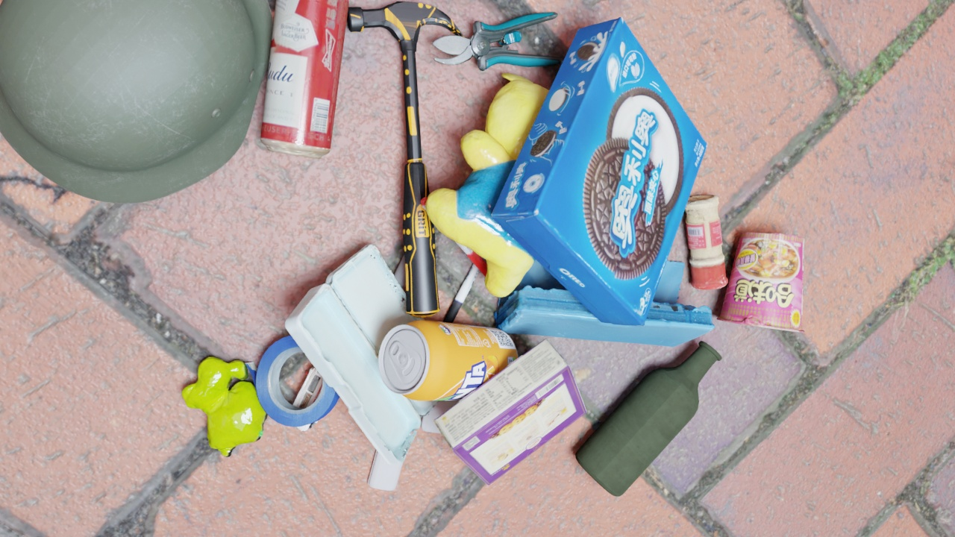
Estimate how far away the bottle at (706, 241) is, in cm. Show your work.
Edge pixels: (699, 194), (710, 289)
Actual size ≈ 11.2 cm
Size in the image = √((710 - 699)² + (289 - 194)²) = 96 px
Focal length ≈ 680 px
Depth = focal length · actual size / size in the image = 680 · 11.2 / 96 = 79.3 cm
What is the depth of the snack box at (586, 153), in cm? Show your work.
Edge pixels: (613, 20), (642, 323)
Actual size ≈ 30.3 cm
Size in the image = √((642 - 613)² + (323 - 20)²) = 304 px
Depth = focal length · actual size / size in the image = 680 · 30.3 / 304 = 67.8 cm
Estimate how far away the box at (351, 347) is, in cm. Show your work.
Edge pixels: (311, 289), (417, 429)
Actual size ≈ 18.2 cm
Size in the image = √((417 - 311)² + (429 - 289)²) = 176 px
Depth = focal length · actual size / size in the image = 680 · 18.2 / 176 = 70.3 cm
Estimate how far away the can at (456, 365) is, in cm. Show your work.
Edge pixels: (380, 344), (517, 357)
Actual size ≈ 14.2 cm
Size in the image = √((517 - 380)² + (357 - 344)²) = 138 px
Depth = focal length · actual size / size in the image = 680 · 14.2 / 138 = 70.0 cm
